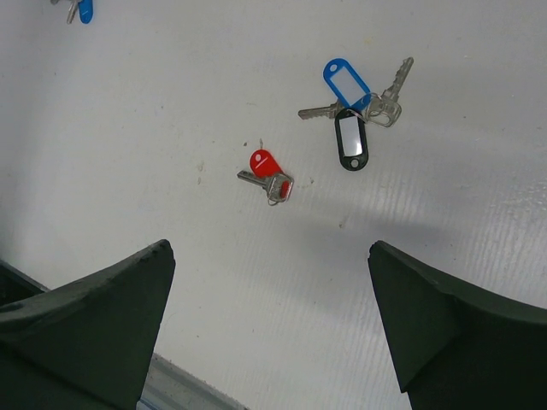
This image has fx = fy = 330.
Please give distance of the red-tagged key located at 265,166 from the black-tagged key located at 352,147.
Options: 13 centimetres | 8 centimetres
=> 8 centimetres
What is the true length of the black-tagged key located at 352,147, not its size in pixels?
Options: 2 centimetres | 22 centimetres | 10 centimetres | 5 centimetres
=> 5 centimetres
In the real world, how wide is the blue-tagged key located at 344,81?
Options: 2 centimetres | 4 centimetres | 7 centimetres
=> 2 centimetres
